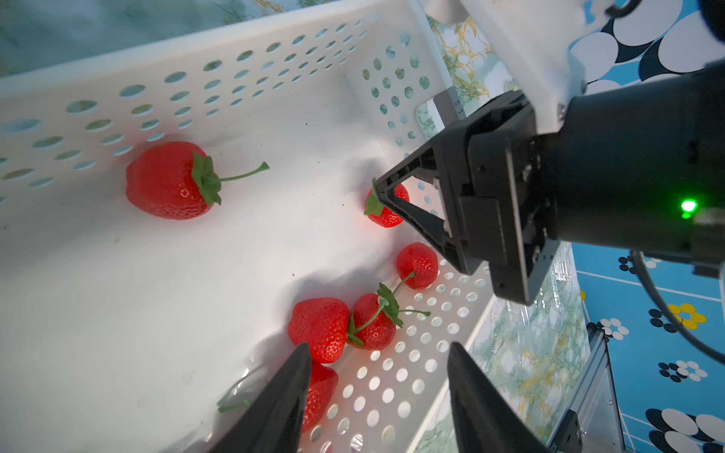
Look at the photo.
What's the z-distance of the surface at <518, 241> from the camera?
Approximately 3.6 in.
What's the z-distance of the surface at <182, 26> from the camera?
Approximately 6.3 in.
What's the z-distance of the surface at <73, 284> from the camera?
Approximately 5.0 in.
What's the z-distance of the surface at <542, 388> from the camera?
Approximately 15.9 in.
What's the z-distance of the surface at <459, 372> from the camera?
Approximately 3.2 in.
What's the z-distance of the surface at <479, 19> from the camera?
Approximately 3.5 in.
